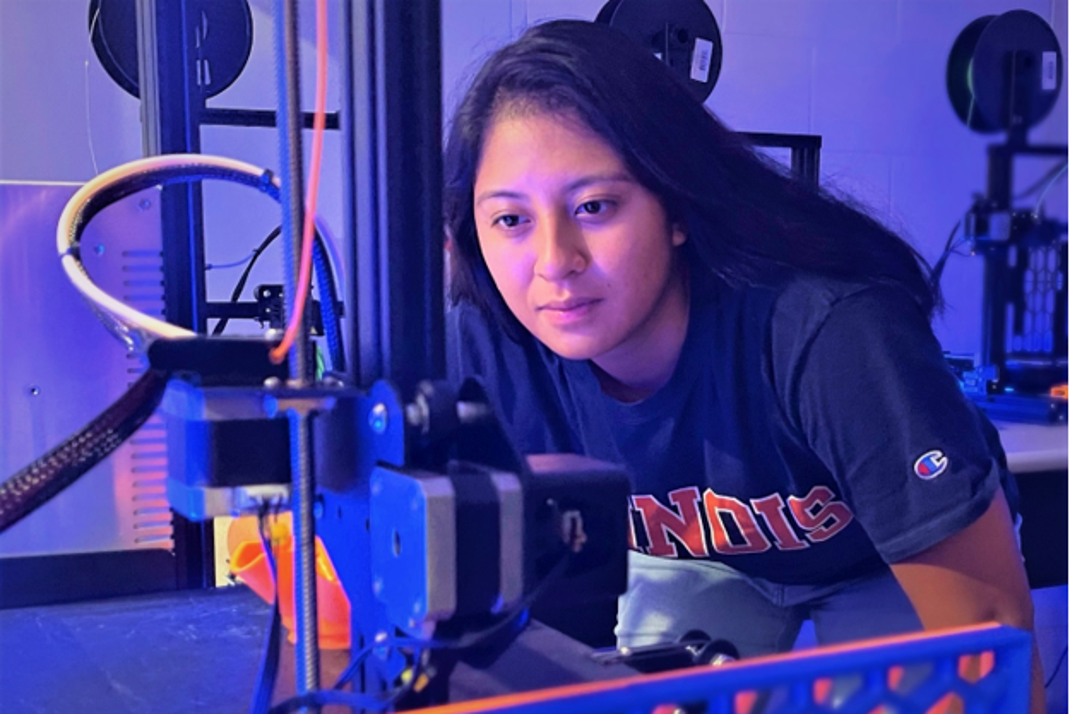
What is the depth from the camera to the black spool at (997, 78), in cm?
206.6
